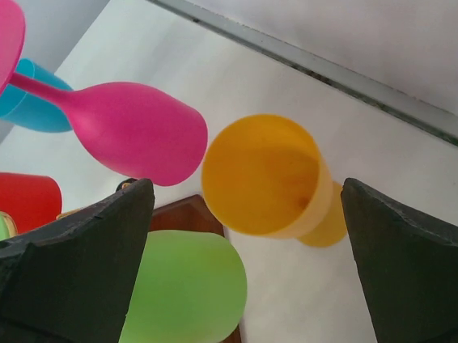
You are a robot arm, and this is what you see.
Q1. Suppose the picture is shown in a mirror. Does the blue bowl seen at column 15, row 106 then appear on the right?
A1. yes

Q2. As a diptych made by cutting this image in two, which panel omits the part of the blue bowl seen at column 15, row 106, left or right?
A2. right

